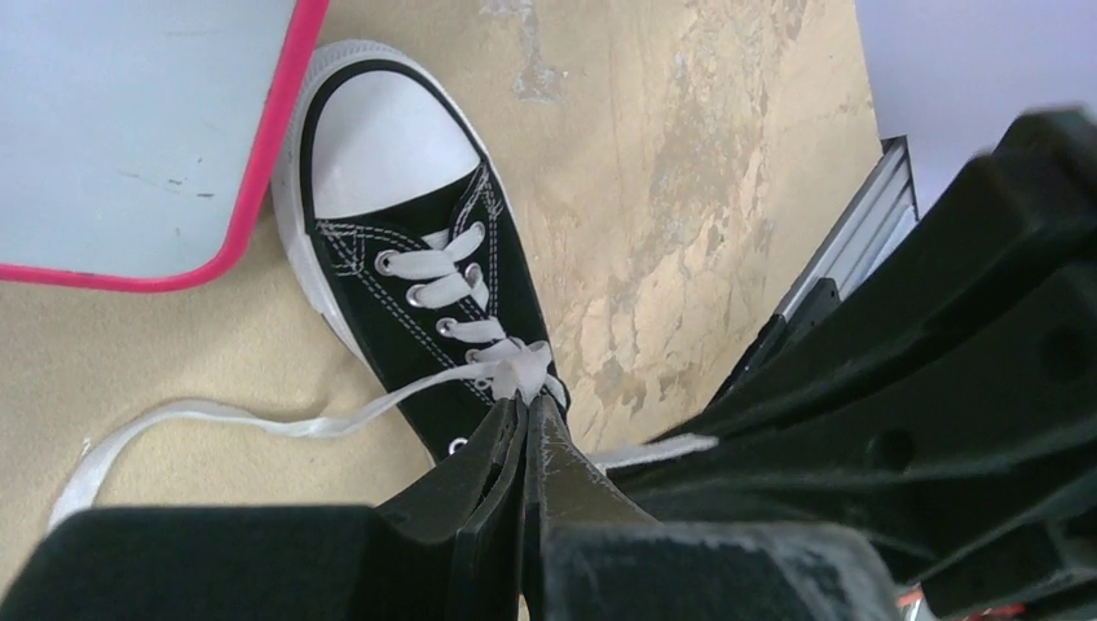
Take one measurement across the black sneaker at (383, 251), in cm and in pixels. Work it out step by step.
Physical size: about 8.7 cm
Opposite edges: (301, 285), (508, 202)
Apparent size = sqrt((508 - 301)^2 + (285 - 202)^2) = 223 px
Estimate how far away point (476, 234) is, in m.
0.22
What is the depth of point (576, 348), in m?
0.31
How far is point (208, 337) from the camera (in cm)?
19.4
